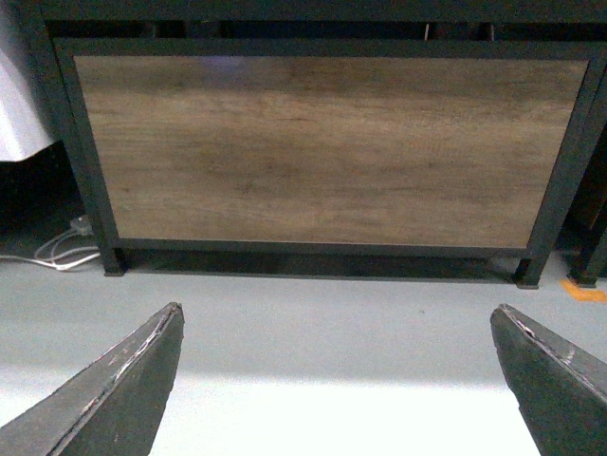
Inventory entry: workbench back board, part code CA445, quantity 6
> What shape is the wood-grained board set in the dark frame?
It is a wide rectangle.
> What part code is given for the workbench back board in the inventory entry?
CA445
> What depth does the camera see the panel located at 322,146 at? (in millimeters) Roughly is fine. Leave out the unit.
755
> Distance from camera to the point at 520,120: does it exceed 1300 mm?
no
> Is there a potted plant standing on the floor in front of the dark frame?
No, there isn't.
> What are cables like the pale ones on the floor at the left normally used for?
They are normally used to carry electrical power or signals.
